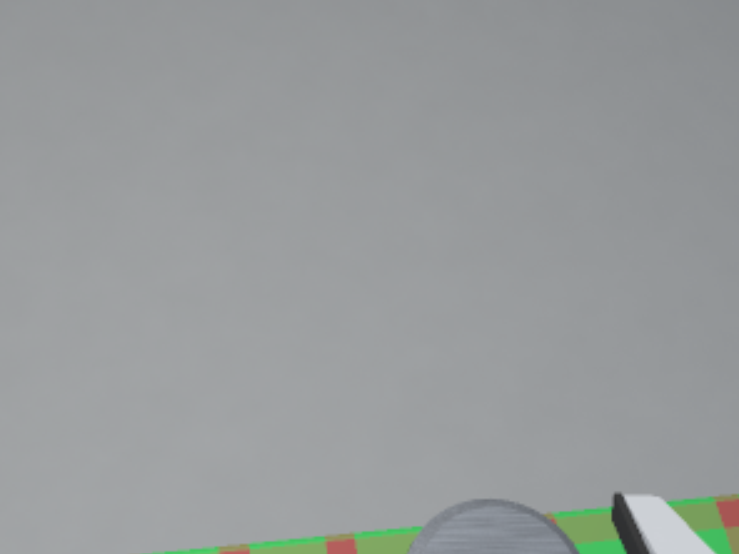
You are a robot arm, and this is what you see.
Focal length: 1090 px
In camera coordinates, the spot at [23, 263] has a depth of 1.3 m.
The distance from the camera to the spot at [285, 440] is 1.3 m.
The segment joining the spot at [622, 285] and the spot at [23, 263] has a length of 0.8 m.
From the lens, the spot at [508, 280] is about 1.4 m away.
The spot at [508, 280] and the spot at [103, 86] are 0.6 m apart.
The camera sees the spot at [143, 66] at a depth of 1.5 m.
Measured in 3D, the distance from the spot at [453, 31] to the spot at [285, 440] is 0.7 m.
